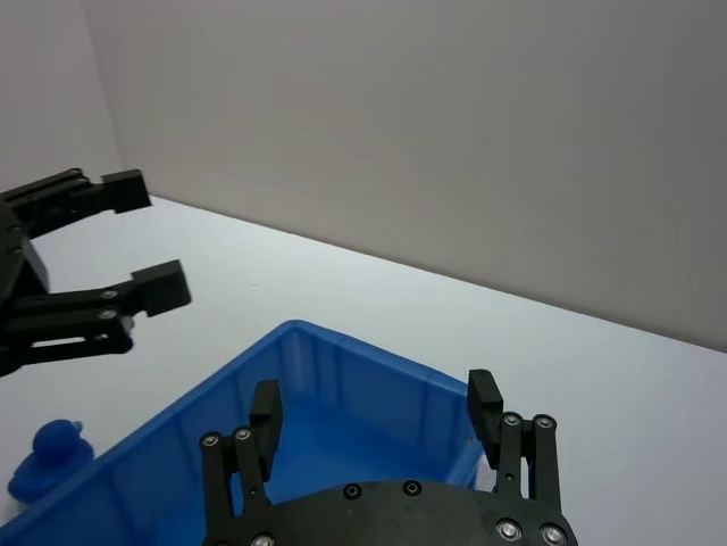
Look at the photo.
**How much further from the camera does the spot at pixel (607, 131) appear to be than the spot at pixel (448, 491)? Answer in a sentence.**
The spot at pixel (607, 131) sits 30.3 cm further back.

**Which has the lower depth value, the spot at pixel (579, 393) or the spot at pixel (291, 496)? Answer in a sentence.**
The nearer one is the spot at pixel (291, 496).

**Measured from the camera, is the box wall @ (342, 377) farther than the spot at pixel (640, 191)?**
No.

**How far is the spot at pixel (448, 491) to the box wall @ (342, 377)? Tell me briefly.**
Around 24.8 cm, point to point.

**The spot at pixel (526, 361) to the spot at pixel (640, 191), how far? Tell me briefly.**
Best guess: 18.9 cm.

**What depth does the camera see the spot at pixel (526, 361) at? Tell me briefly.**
Maybe 42.1 cm.

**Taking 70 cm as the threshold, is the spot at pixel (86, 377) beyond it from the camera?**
No.

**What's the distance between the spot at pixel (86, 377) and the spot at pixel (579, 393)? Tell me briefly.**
Roughly 45.8 cm.

